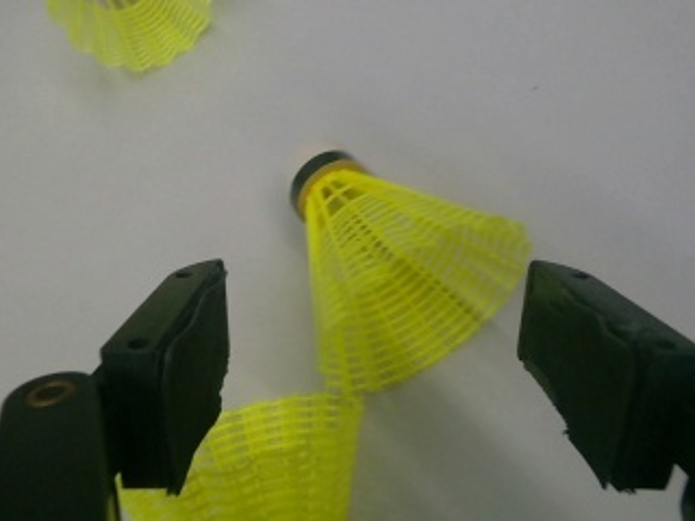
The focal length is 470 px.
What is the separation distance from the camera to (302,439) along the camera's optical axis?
5.79 inches

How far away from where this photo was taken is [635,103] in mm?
183

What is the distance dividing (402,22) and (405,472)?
17.9 centimetres

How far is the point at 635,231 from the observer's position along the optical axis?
16.6cm

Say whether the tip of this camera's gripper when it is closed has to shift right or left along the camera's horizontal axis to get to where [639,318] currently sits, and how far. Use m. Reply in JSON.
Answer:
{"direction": "right", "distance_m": 0.040}

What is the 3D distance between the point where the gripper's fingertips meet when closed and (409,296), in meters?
0.054

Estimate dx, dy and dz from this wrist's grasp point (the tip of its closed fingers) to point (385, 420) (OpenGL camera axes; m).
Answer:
(0.007, -0.045, -0.039)

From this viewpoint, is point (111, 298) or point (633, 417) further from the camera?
point (111, 298)

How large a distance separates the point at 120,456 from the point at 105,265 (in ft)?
0.416

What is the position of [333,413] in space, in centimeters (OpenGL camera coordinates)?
(-0.5, -4.9, -15.2)

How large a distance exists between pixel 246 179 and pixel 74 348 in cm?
8.8

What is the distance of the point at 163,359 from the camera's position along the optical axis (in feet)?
0.218

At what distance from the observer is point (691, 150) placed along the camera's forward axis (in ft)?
0.573

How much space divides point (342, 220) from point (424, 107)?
60 millimetres

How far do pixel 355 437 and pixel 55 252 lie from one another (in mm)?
133

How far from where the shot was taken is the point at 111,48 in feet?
0.657

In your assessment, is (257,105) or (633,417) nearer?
(633,417)

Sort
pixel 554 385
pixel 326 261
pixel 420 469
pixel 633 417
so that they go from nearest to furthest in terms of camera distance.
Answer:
pixel 633 417, pixel 554 385, pixel 420 469, pixel 326 261

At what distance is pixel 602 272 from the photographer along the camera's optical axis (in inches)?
6.39

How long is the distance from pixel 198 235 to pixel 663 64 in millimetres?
193

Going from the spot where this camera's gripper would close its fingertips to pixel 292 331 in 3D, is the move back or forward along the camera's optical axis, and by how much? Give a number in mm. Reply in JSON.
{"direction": "forward", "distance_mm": 51}

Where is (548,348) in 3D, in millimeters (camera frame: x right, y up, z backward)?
(38, -17, -91)

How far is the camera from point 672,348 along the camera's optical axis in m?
0.067

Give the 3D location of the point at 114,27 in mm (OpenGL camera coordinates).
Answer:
(-103, 103, -204)

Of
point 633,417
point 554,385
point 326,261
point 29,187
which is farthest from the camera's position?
point 29,187

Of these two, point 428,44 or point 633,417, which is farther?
point 428,44

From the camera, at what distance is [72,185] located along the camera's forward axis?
0.189 meters
